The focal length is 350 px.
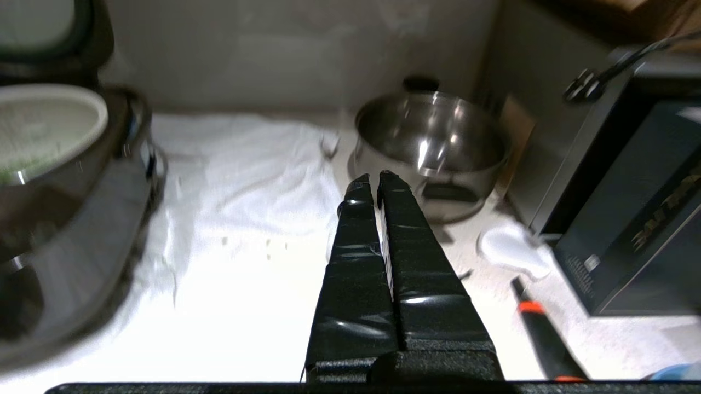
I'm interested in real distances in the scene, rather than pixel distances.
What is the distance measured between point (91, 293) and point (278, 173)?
32.2 cm

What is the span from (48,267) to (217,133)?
1.350 ft

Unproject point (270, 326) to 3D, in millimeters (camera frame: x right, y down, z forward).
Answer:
(-92, 149, 423)

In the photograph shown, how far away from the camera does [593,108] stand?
0.425 m

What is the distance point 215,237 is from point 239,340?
16.3cm

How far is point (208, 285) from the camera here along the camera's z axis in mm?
457

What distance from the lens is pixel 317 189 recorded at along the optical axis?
2.011 ft

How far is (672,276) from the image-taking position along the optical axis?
0.411 m

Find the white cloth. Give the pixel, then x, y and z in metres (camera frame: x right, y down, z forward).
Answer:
(240,180), at (-0.181, -0.034, 0.599)

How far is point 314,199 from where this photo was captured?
59.5 cm

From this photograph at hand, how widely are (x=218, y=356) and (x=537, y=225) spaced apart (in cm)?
46.9

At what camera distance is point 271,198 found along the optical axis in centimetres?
58.7

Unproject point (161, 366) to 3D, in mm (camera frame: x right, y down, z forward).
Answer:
(-201, 177, 383)

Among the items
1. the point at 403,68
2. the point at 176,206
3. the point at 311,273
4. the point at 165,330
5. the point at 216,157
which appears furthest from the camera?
the point at 403,68

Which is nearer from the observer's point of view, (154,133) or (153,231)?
(153,231)

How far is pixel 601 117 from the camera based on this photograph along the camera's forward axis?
413 mm

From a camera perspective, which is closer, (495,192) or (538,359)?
(538,359)

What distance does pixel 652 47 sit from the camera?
37.4cm
